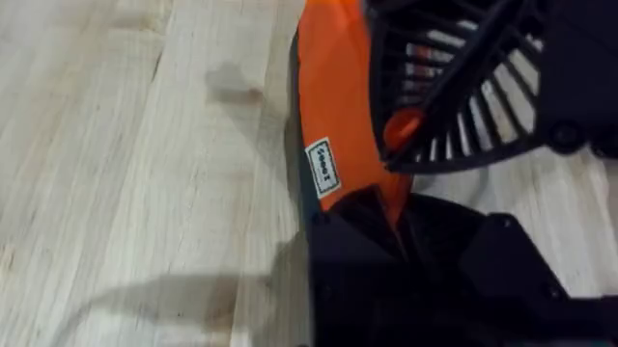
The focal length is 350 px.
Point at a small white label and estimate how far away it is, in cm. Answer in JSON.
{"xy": [326, 179], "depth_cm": 20.8}
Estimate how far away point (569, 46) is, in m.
0.094
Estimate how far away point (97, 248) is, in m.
0.240
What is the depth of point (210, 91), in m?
0.297
